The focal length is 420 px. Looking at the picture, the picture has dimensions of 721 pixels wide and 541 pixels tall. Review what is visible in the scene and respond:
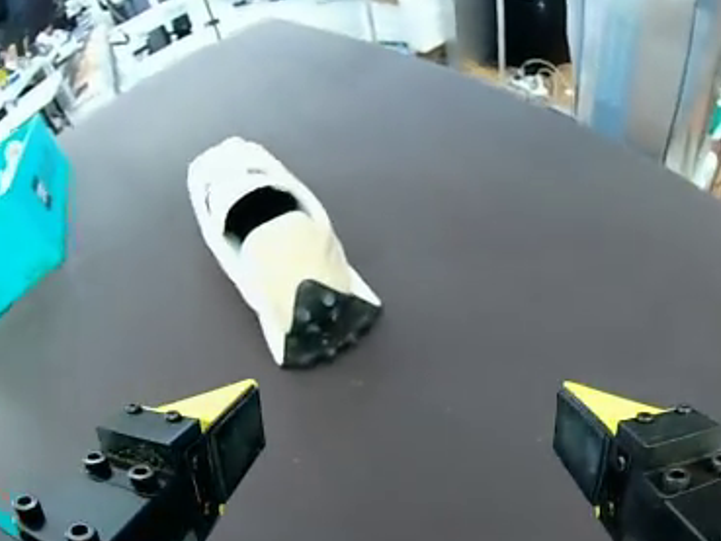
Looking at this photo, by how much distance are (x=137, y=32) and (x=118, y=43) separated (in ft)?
0.448

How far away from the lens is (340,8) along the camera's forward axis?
3.456m

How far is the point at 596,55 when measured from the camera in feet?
1.952

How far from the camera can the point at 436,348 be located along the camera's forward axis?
301 mm

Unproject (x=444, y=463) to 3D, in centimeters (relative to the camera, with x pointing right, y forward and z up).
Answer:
(5.1, 24.6, -12.8)

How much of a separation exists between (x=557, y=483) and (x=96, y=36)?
406.4cm

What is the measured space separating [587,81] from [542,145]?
16.82 inches

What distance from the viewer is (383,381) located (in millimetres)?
294

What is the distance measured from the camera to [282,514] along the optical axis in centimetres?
24.3

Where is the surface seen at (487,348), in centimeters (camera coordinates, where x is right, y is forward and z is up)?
(9.2, 29.1, -5.9)

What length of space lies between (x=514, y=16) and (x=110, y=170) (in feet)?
6.697

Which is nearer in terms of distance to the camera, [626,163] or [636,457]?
[636,457]

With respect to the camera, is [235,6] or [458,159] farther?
[235,6]

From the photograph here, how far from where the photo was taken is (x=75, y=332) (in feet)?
1.280

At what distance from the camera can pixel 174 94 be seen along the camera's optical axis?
771 millimetres

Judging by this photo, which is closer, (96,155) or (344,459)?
(344,459)

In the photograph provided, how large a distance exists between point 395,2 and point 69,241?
201.1cm

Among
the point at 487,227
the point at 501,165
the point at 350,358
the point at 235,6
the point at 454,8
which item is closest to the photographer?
the point at 350,358

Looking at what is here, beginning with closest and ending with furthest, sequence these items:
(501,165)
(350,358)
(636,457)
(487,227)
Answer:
(636,457) < (350,358) < (487,227) < (501,165)

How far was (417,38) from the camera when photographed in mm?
1941

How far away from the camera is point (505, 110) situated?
0.480 meters

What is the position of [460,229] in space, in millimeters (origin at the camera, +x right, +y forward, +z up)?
(91, 368, 37)

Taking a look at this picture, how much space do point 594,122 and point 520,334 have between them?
0.626 m
